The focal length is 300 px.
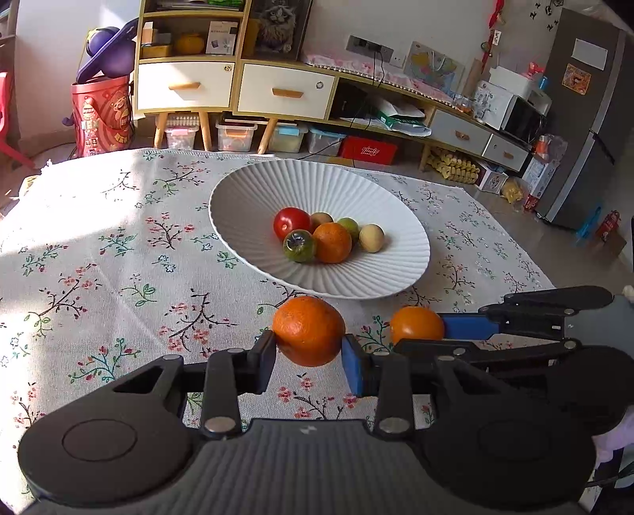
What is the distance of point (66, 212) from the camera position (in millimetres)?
236

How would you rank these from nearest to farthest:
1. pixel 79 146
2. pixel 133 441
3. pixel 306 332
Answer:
1. pixel 133 441
2. pixel 306 332
3. pixel 79 146

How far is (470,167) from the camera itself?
1.501 metres

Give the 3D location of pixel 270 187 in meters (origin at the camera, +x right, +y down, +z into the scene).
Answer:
(-0.040, -0.090, 0.308)

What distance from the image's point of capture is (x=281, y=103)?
101.4 cm

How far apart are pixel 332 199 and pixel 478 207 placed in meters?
0.365

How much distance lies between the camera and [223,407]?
0.068 meters

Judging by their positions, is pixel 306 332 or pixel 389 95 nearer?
pixel 306 332

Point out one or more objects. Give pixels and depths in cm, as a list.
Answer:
- white ribbed plate (246,206): 27.2 cm

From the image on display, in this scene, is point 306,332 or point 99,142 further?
point 99,142

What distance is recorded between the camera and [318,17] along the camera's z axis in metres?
0.959

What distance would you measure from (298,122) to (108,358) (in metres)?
1.228

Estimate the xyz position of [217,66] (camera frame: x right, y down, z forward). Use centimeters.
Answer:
(-32.5, -73.0, 83.3)

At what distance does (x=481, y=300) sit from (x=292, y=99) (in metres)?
1.033

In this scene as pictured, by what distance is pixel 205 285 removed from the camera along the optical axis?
0.225 m

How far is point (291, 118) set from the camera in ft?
3.537

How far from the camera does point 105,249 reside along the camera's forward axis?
22.2 centimetres

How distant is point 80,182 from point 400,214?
0.388 metres
